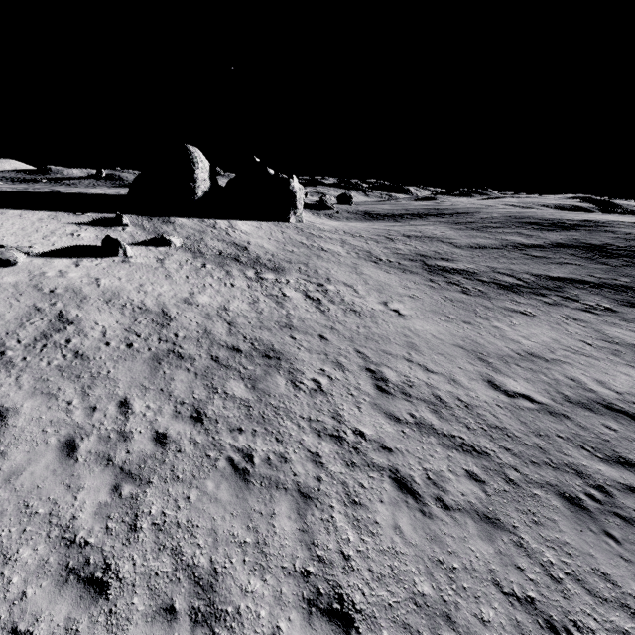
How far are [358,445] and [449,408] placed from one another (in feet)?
12.8

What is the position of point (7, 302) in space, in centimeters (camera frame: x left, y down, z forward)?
(1277, -63, 1308)

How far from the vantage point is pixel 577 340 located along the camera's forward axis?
16.4 meters

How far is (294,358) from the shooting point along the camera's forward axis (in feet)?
42.1

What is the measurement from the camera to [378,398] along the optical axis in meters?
11.0

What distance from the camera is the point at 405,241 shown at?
3900cm

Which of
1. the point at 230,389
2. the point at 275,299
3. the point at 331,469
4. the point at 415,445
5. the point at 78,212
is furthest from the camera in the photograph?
the point at 78,212

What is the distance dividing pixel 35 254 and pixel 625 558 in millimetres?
26237

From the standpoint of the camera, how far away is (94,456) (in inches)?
297

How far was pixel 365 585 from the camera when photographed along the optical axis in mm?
5801

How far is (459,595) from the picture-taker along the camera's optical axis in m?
5.79

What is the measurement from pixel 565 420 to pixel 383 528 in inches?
313

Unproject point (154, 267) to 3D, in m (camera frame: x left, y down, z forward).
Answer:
(10.25, -3.15, 19.94)

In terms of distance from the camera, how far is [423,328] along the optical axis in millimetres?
16844

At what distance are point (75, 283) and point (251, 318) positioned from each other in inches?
352

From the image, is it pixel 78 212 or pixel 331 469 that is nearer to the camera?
pixel 331 469

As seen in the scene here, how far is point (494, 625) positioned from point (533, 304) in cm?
2042

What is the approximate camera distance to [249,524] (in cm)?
657

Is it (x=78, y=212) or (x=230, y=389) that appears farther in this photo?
(x=78, y=212)

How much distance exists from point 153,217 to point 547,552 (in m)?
34.3

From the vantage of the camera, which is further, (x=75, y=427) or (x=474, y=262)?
(x=474, y=262)

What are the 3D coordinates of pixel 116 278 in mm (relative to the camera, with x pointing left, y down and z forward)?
(10946, -2135, 17297)

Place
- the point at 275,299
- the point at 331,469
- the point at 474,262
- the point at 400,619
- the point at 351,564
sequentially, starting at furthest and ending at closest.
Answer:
the point at 474,262
the point at 275,299
the point at 331,469
the point at 351,564
the point at 400,619
